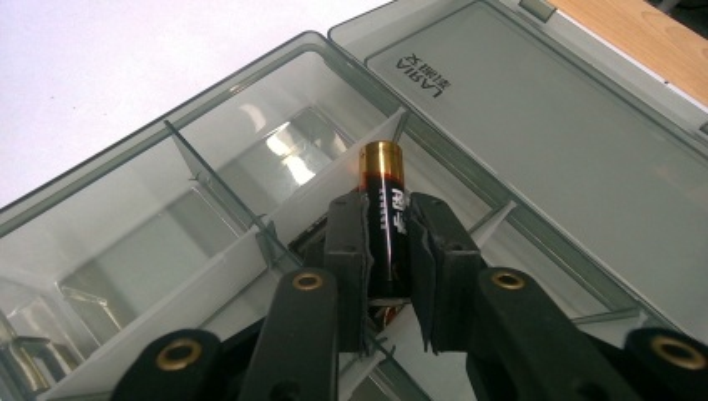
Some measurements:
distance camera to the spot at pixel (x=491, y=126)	16.9 cm
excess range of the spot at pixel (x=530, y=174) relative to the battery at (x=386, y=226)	7.3 cm
